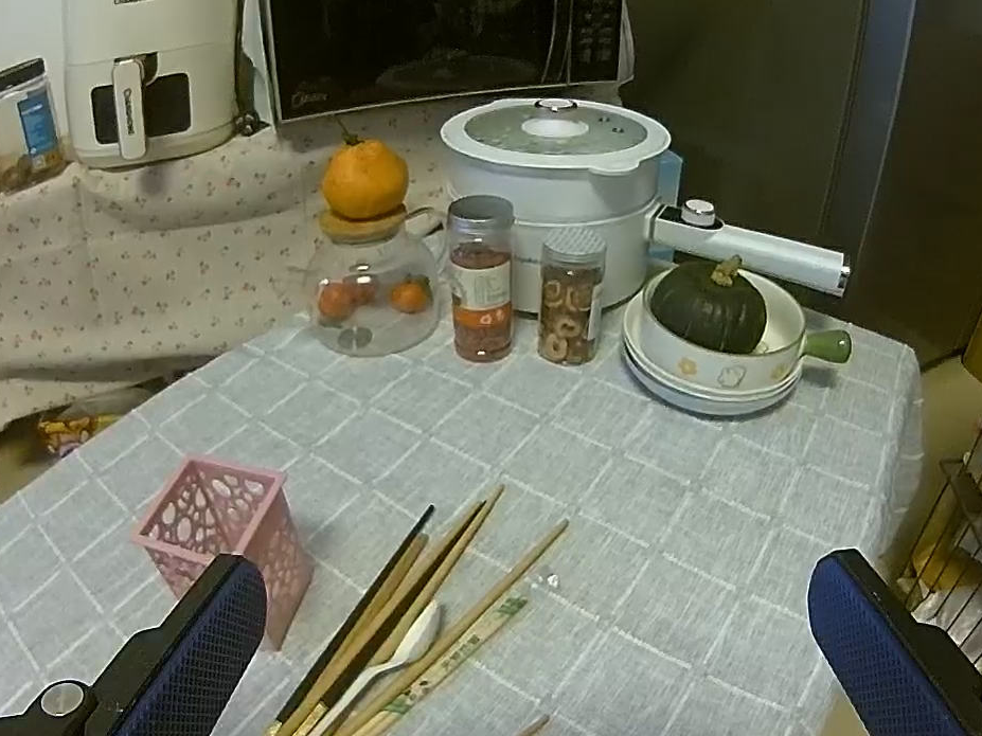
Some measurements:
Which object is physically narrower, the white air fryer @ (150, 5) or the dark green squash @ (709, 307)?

dark green squash

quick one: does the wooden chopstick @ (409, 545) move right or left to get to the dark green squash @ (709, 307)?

right

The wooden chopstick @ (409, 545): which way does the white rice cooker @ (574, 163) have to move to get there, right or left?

left

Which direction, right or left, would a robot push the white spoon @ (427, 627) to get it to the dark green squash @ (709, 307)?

right

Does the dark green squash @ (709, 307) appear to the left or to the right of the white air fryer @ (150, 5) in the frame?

right

